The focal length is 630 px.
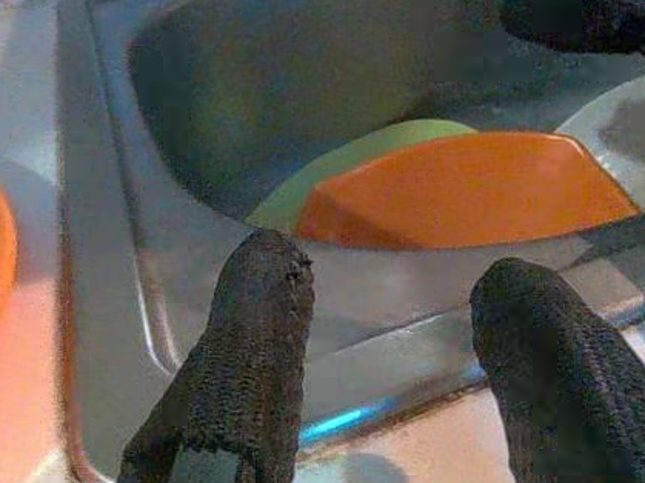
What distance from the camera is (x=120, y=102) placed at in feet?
0.967

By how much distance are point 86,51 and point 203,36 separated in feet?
0.304

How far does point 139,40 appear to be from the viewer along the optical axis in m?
0.383

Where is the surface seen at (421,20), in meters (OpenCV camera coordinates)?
(0.080, -0.179, 0.505)

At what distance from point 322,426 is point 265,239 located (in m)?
0.047

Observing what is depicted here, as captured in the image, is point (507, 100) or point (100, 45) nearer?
point (100, 45)

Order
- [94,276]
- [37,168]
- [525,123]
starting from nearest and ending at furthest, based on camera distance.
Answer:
[94,276], [37,168], [525,123]

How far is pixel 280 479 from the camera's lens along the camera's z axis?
0.226ft

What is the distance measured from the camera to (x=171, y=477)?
60mm

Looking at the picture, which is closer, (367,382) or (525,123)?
(367,382)

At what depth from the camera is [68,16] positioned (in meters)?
0.415

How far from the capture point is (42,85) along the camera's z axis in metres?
0.329

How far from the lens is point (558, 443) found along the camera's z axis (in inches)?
2.81

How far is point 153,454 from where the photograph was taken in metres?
0.064

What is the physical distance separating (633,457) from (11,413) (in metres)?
0.135

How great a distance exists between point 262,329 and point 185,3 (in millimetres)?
396

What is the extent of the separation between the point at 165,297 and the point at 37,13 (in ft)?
1.170

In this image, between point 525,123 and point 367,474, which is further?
point 525,123

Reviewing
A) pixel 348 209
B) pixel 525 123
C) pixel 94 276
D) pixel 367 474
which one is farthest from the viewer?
pixel 525 123

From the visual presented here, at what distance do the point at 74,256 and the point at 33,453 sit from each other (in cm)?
6.7

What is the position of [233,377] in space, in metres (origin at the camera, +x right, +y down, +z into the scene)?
(-0.010, 0.015, 0.069)

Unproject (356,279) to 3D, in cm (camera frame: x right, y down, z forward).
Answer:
(0.9, 1.0, 16.4)

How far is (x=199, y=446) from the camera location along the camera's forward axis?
0.063 m
